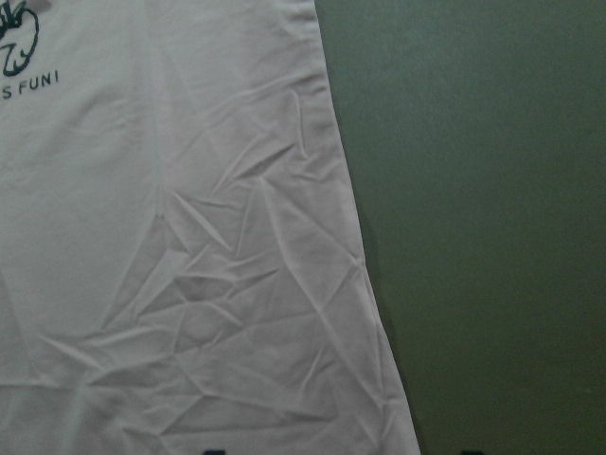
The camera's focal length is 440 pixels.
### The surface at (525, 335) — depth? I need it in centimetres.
Roughly 20.6cm from the viewpoint.

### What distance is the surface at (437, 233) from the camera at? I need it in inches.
Close to 8.9in.

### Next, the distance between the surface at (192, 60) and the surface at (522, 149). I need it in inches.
Straight line: 8.2in.

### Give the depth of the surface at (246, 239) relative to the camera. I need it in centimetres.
Estimated at 24.8cm.

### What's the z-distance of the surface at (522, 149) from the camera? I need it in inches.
That's 8.9in.

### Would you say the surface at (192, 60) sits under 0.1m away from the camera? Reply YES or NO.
NO

